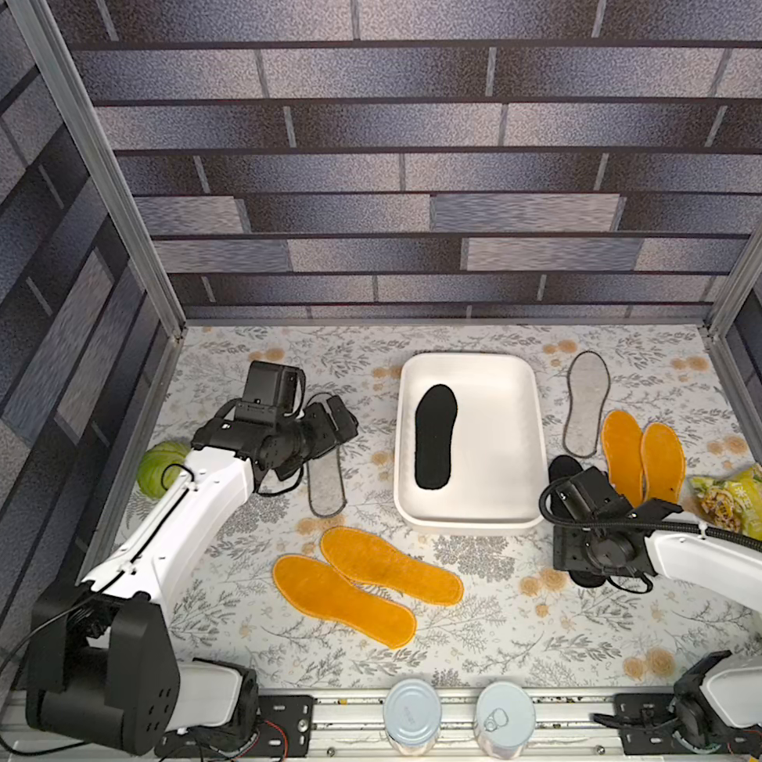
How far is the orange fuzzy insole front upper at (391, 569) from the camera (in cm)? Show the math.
Actual size ≈ 23.8 cm
Opposite edges: (321, 542), (461, 596)
Size in pixels = √((461 − 321)² + (596 − 542)²) = 150 px
Focal length ≈ 570 px
Depth = focal length × actual size ÷ size in pixels = 570 × 23.8 ÷ 150 = 90.4 cm
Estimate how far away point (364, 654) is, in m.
0.816
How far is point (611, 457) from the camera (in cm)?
101.5
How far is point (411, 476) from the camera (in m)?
0.995
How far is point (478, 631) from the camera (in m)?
0.833
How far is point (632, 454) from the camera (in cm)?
101.8
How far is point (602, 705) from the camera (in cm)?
78.2
